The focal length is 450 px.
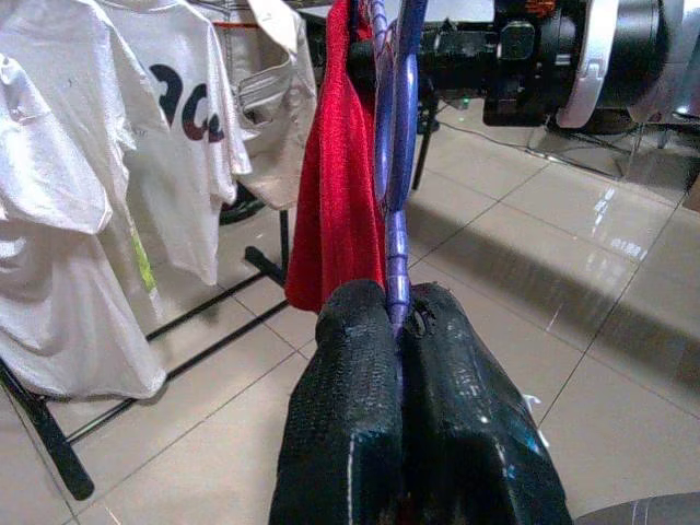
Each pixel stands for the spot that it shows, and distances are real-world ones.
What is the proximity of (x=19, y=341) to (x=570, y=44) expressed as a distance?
94.8 cm

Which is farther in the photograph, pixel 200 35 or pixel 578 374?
pixel 578 374

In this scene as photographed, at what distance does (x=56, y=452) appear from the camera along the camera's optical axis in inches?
33.38

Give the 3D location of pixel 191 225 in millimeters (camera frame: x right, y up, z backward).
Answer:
(-321, 72, -887)

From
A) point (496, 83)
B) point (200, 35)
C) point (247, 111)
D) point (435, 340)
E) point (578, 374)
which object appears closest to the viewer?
point (435, 340)

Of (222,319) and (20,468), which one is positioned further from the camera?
(222,319)

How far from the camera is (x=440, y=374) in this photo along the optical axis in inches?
2.53

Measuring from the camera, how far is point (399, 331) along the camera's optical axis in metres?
0.08

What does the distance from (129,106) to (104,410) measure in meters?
0.66

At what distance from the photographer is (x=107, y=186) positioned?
0.67 metres

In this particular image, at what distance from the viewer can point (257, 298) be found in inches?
48.24

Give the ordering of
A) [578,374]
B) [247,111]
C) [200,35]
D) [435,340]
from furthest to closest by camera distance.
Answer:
[578,374] → [247,111] → [200,35] → [435,340]

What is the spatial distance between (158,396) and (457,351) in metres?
1.05

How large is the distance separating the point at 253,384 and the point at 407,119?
101.0cm

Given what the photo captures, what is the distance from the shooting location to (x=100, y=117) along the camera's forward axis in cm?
62.7

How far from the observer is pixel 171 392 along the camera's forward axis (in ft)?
3.25

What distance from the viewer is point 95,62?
0.59m

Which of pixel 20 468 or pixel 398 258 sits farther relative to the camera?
pixel 20 468

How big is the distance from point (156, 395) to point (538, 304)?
1.04 metres

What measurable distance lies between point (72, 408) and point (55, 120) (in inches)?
25.29

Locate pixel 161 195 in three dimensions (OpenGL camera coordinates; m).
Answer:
(-0.361, 0.126, -0.835)

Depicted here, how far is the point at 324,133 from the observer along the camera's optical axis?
181 millimetres

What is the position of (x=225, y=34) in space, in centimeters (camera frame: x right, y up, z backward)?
(-23.4, 42.2, -81.7)
